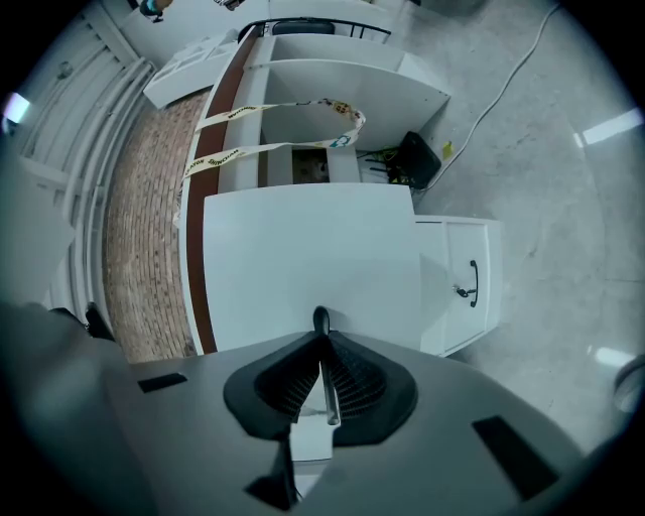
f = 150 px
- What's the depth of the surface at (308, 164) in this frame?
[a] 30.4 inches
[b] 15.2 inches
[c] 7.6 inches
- [a] 30.4 inches
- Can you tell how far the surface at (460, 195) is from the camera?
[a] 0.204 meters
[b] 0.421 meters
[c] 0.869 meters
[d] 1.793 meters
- [b] 0.421 meters
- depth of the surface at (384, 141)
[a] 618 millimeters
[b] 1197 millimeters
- [a] 618 millimeters
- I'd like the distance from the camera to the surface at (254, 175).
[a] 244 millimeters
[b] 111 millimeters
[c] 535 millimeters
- [a] 244 millimeters
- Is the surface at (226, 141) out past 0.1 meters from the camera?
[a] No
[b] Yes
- [b] Yes
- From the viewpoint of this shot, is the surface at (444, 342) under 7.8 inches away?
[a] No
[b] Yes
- [a] No
